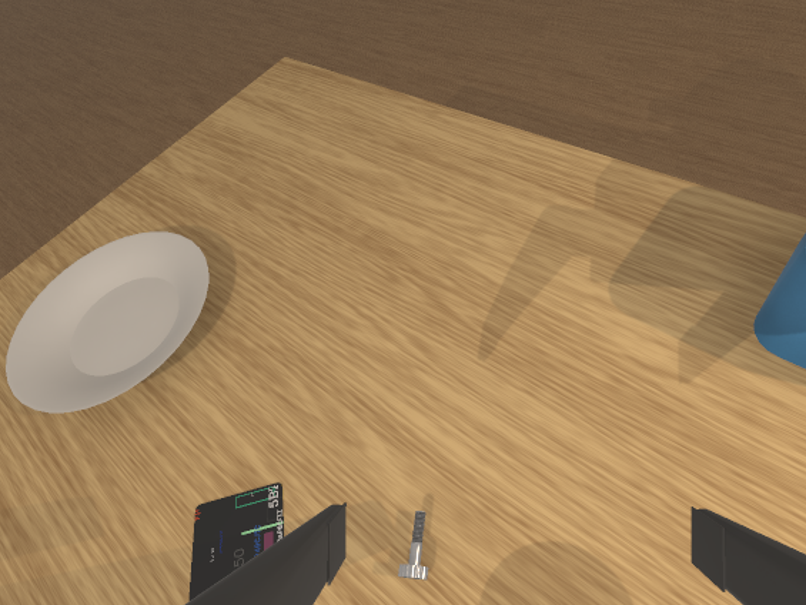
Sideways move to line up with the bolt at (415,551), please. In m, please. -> Left by 0.040 m.
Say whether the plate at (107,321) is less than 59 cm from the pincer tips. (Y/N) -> Y.
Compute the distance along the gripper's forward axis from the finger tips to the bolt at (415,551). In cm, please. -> Around 8.6 cm.
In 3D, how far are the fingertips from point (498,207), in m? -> Around 0.262 m.
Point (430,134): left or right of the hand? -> Left.
